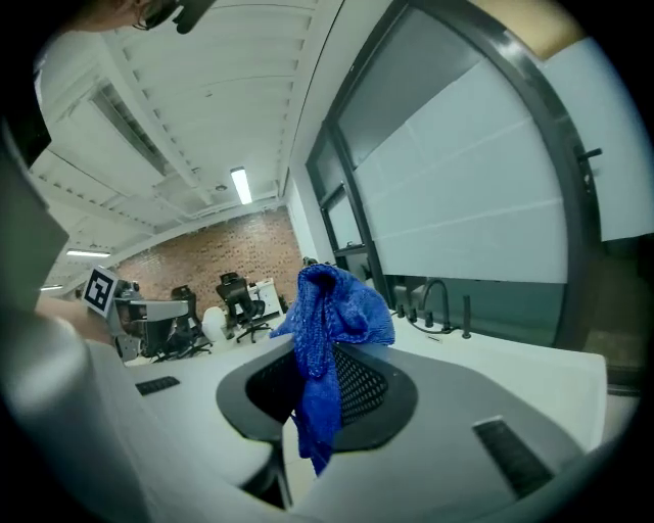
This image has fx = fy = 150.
- viewer distance to the spot at pixel (342, 264) (m): 2.3
- camera depth of the blue cloth seen at (324, 342) (m): 0.1
- the spot at pixel (287, 223) z distance from camera (m): 3.2
